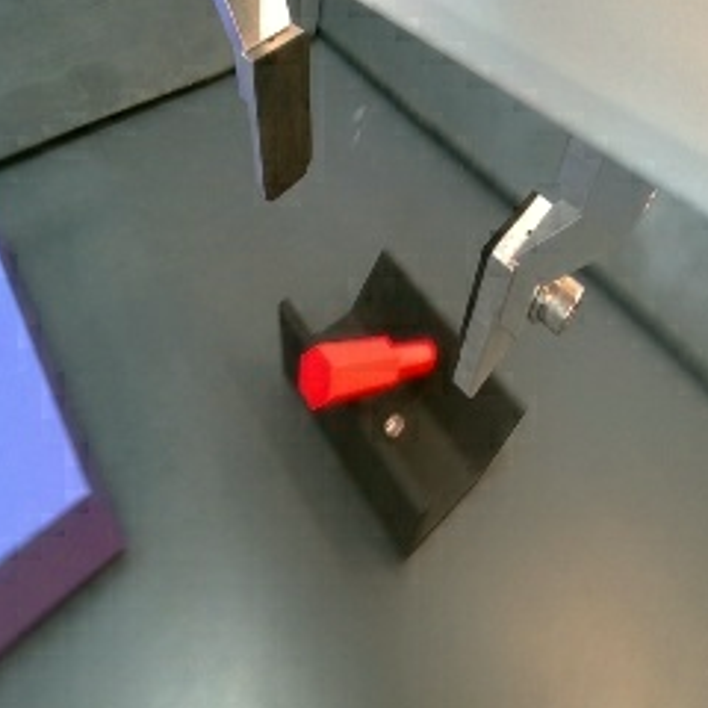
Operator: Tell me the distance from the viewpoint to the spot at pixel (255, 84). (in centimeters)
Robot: About 14 cm.
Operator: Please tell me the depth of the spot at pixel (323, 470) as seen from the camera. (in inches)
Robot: Estimated at 11 in.
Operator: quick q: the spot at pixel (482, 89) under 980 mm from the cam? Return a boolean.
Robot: true
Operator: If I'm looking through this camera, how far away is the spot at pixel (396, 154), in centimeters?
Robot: Approximately 43 cm.
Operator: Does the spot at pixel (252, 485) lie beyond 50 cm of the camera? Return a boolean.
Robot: false
